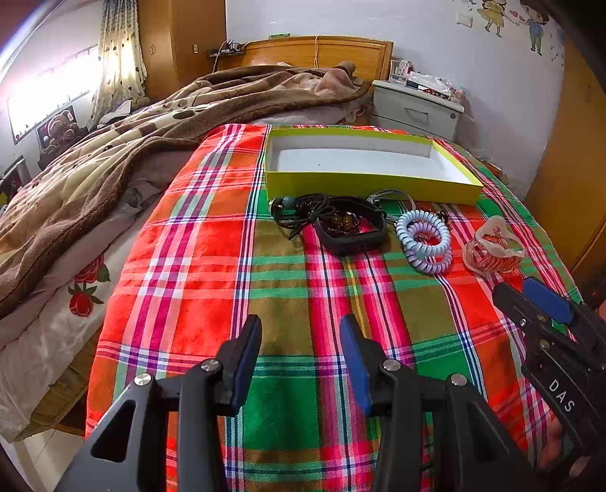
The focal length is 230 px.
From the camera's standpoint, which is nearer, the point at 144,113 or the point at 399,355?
the point at 399,355

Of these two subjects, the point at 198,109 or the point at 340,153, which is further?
the point at 198,109

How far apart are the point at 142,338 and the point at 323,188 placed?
0.210 metres

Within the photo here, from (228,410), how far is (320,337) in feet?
0.287

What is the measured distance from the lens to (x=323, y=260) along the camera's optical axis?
0.185m

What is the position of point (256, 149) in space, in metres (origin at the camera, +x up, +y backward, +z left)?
(0.173, -0.329, 0.067)

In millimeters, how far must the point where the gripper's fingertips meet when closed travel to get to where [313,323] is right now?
22

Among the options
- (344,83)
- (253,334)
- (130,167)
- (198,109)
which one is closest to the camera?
(253,334)

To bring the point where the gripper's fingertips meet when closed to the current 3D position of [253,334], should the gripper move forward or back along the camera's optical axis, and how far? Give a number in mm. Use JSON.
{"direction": "back", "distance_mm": 24}

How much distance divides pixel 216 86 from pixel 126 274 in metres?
1.285

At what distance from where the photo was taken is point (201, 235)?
0.199 metres

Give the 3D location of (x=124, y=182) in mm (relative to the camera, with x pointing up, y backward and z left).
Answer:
(151, -338, 338)

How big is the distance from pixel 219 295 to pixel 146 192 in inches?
15.34

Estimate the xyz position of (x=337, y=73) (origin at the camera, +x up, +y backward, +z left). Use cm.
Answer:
(79.6, -75.1, -16.0)

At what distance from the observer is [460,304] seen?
0.504ft

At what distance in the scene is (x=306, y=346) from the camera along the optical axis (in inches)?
5.43

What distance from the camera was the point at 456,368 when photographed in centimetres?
12.1

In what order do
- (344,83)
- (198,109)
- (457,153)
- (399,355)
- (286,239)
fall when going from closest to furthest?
1. (399,355)
2. (286,239)
3. (457,153)
4. (198,109)
5. (344,83)

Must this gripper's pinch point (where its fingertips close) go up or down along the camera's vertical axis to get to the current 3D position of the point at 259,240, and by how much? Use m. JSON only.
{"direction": "up", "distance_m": 0.051}

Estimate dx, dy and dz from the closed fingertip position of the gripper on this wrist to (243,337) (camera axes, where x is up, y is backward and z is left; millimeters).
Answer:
(0, 31, 25)

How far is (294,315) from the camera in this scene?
153 millimetres

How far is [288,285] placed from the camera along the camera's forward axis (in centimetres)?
16.9

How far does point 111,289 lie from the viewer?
0.323m

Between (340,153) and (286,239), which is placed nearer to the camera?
(286,239)

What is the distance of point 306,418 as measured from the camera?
10.8cm

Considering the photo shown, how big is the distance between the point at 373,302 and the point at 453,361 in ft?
0.249

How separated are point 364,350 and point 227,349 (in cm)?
5.7
